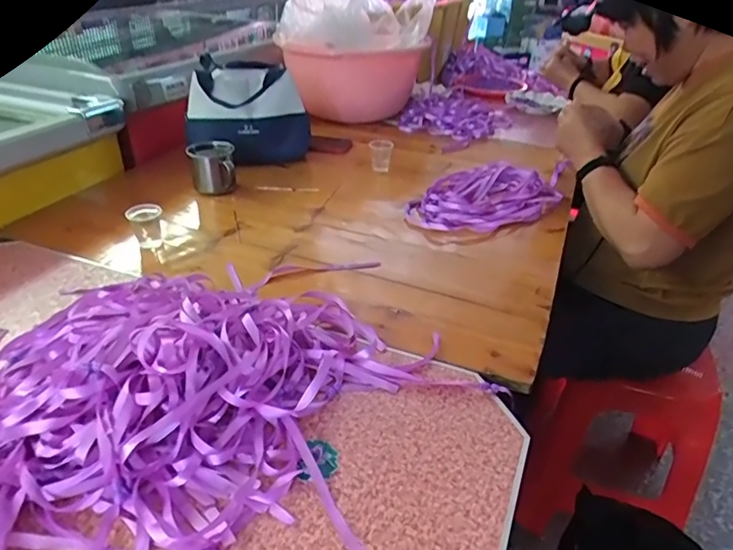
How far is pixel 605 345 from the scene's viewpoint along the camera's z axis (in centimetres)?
94.0

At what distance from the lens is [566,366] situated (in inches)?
38.93

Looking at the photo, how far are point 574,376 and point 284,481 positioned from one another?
71.1 cm

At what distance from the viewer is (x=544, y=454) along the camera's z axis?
1111mm

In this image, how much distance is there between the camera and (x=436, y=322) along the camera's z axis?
2.168 feet

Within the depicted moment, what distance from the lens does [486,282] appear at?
0.74m

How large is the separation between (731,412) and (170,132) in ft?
5.18

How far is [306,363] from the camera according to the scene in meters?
0.57

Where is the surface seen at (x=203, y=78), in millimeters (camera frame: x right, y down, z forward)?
(-312, -378, 1012)

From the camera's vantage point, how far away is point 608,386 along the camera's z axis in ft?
3.17

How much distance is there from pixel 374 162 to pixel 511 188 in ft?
0.94

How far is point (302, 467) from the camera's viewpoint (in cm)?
47.5

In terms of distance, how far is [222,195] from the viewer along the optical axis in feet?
3.21

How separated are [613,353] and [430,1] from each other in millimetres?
1044

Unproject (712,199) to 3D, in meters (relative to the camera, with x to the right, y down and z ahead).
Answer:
(0.463, -0.101, 0.704)

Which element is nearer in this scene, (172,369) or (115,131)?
(172,369)

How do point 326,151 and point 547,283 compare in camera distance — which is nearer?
point 547,283

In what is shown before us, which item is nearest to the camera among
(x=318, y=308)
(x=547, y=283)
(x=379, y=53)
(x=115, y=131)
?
(x=318, y=308)

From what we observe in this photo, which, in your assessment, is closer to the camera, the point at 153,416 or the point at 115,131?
the point at 153,416

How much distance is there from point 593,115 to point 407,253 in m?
0.48

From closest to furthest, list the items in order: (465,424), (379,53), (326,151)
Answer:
(465,424), (326,151), (379,53)

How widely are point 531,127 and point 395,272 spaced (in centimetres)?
88.5

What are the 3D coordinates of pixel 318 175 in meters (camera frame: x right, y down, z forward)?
(-0.108, -0.224, 1.180)
